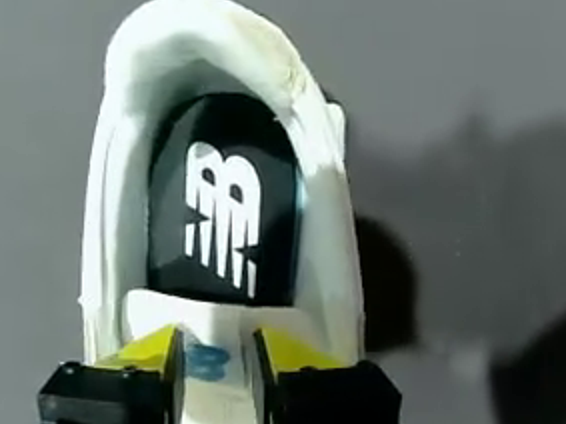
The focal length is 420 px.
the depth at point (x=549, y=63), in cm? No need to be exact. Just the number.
20
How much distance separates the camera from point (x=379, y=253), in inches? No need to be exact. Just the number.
8
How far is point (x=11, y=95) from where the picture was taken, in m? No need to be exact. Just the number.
0.21
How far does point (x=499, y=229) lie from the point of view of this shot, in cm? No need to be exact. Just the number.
20
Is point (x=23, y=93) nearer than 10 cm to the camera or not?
no
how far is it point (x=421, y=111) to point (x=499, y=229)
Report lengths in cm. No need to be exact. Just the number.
7
